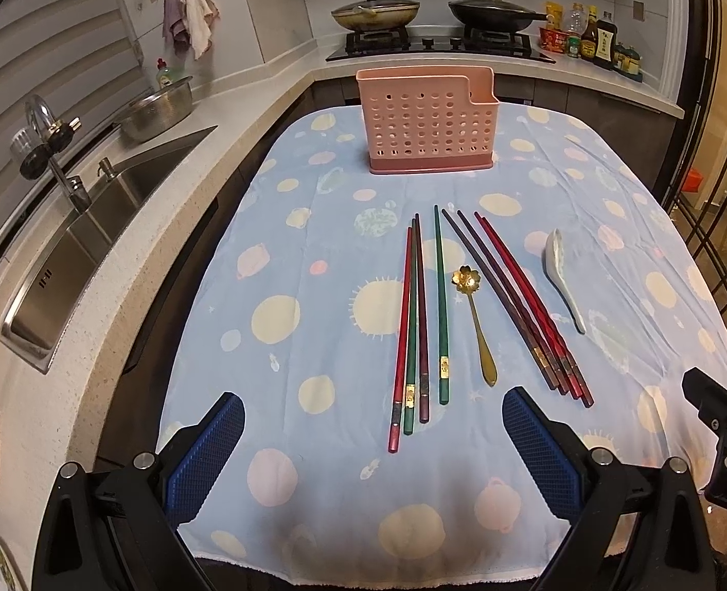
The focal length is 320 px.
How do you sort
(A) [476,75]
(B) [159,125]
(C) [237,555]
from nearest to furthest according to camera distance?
1. (C) [237,555]
2. (A) [476,75]
3. (B) [159,125]

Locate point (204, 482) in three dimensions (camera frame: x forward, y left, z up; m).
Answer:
(0.073, 0.047, -0.055)

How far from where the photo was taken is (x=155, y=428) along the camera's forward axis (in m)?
0.303

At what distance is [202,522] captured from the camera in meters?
0.189

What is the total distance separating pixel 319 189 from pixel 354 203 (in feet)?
0.221

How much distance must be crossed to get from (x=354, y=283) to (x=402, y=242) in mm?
74

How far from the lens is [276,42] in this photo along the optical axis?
30.75 inches

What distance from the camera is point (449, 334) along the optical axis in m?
0.268

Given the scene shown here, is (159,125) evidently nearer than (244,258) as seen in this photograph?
No

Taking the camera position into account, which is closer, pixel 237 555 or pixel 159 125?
pixel 237 555

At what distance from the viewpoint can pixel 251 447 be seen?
229 mm

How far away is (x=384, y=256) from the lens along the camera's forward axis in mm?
333

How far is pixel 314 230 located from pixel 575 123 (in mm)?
605

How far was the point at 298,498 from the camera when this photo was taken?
20.1 centimetres

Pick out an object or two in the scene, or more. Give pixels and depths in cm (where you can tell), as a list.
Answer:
- white ceramic spoon [557, 280]: 27.9 cm
- gold flower-headed spoon [475, 319]: 27.3 cm
- pink perforated utensil holder [428, 118]: 35.4 cm
- blue tablecloth [318, 284]: 32.2 cm
- steel sink [77, 252]

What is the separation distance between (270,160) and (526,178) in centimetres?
42.2

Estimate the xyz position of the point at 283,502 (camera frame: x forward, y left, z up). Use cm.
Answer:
(19.9, 6.2, -15.7)

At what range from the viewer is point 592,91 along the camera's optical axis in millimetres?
635
